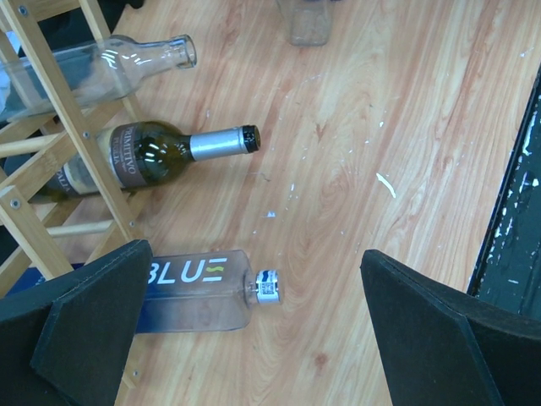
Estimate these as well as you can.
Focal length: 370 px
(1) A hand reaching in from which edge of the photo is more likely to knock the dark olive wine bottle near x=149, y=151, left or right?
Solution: left
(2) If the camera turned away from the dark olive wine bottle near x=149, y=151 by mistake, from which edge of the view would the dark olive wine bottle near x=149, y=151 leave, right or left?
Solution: left
